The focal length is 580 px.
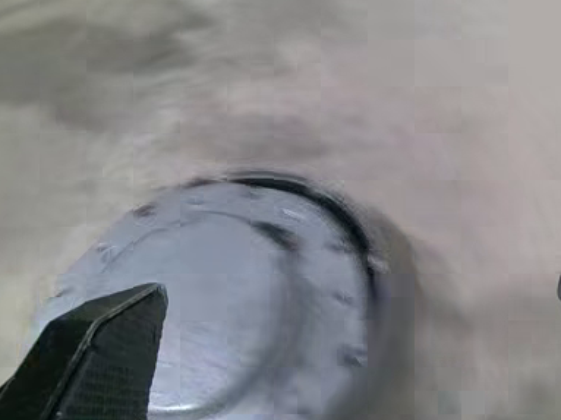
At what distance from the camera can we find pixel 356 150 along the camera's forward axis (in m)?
0.242

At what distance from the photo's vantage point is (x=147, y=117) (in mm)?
284

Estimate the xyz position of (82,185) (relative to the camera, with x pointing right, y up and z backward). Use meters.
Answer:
(-0.087, 0.011, -0.263)

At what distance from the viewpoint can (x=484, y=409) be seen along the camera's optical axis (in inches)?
6.38

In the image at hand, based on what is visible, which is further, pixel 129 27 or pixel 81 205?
pixel 129 27

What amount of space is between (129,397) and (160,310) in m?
0.021

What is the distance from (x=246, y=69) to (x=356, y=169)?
9.2cm

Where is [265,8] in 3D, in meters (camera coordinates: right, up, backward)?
(-0.008, 0.110, -0.325)

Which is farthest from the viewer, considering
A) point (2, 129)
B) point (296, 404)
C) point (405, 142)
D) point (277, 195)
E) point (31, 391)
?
point (2, 129)

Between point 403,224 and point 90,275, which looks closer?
point 90,275

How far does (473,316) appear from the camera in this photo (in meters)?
0.183

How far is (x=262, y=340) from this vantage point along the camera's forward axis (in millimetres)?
147

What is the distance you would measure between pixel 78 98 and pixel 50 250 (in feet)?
0.319

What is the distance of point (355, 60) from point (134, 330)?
221 mm

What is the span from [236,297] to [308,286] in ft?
0.067

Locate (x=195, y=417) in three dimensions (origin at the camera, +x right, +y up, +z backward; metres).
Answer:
(-0.021, -0.052, -0.142)

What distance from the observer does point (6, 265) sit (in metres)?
0.241

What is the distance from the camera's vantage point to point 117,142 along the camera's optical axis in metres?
0.276

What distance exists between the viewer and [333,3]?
0.315 meters

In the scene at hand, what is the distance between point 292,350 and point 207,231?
0.142ft

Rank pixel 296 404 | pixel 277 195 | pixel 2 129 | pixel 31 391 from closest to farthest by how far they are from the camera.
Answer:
1. pixel 31 391
2. pixel 296 404
3. pixel 277 195
4. pixel 2 129

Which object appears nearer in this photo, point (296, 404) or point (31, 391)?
point (31, 391)

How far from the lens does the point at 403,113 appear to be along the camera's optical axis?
0.251 meters
